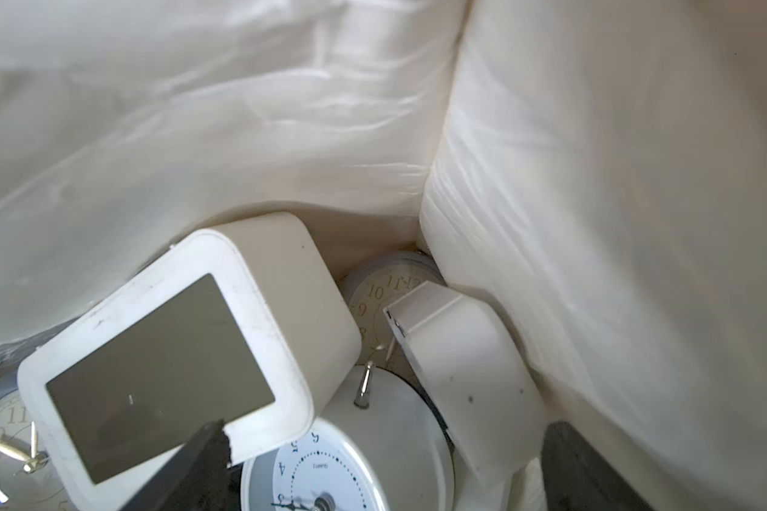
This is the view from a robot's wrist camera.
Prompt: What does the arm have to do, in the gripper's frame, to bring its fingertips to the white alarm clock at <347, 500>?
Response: Roughly 1.6cm left, 7.0cm down and 2.9cm forward.

